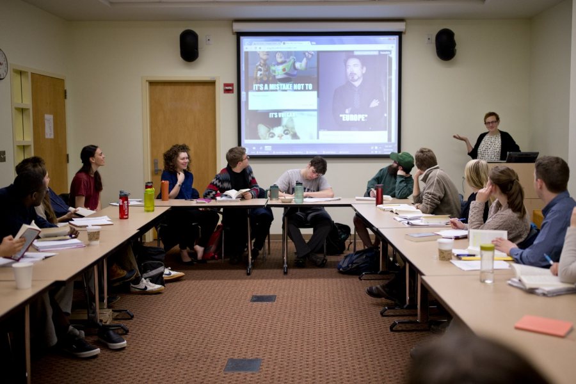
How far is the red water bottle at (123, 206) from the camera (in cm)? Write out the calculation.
Edge pixels: (123, 190), (123, 219)
Actual size ~ 22.9 cm
Size in the image = 219 - 190 = 29 px
Focal length ~ 590 px
Depth = focal length * actual size / size in the image = 590 * 22.9 / 29 = 465.9 cm
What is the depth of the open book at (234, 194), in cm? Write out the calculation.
Edge pixels: (223, 193), (249, 192)
Actual size ~ 26.0 cm
Size in the image = sqrt((249 - 223)**2 + (193 - 192)**2) = 26 px
Depth = focal length * actual size / size in the image = 590 * 26.0 / 26 = 590.0 cm
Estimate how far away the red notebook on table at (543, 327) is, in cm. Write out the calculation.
Edge pixels: (517, 321), (571, 330)
Actual size ~ 17.7 cm
Size in the image = sqrt((571 - 517)**2 + (330 - 321)**2) = 55 px
Depth = focal length * actual size / size in the image = 590 * 17.7 / 55 = 189.9 cm
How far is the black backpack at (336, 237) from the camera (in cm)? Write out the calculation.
Edge pixels: (342, 223), (331, 255)
Actual size ~ 37.0 cm
Size in the image = sqrt((342 - 331)**2 + (255 - 223)**2) = 34 px
Depth = focal length * actual size / size in the image = 590 * 37.0 / 34 = 642.1 cm
